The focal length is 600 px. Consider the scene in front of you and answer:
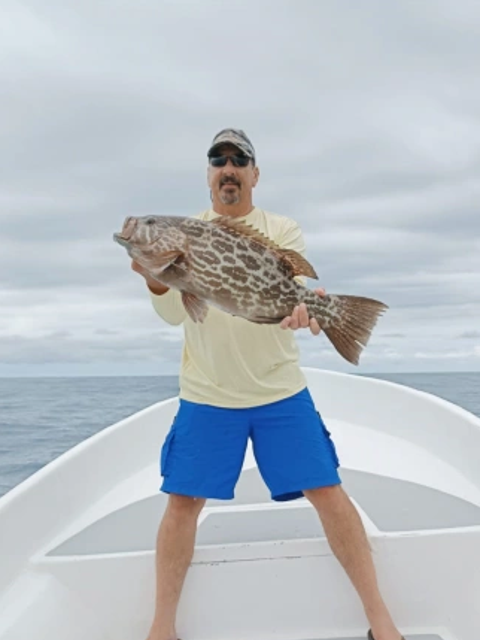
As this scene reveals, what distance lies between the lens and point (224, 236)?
8.68 feet

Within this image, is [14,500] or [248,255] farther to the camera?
[14,500]

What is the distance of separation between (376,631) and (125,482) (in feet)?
7.92

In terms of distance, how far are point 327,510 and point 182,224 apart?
1.45 m

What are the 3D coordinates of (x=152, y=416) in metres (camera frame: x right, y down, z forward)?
(-0.81, 0.90, 5.63)

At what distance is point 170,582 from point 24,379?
63918 mm

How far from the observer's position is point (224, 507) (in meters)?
3.82

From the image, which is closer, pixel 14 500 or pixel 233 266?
pixel 233 266

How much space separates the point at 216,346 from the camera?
283 centimetres

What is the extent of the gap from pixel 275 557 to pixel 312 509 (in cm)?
69

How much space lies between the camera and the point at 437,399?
515cm

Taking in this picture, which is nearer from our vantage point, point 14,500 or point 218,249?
point 218,249

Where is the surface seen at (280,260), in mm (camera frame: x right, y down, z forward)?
(184, -268, 2697)

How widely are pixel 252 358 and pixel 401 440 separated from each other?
3074mm

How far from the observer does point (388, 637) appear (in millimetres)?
2671

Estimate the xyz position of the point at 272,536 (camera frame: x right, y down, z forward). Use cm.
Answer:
(17, 117, 326)

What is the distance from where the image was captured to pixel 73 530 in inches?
142

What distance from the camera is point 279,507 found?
373cm

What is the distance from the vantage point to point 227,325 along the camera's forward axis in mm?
2847

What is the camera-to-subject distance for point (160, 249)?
2.60 meters

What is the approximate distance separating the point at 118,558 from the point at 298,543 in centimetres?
90
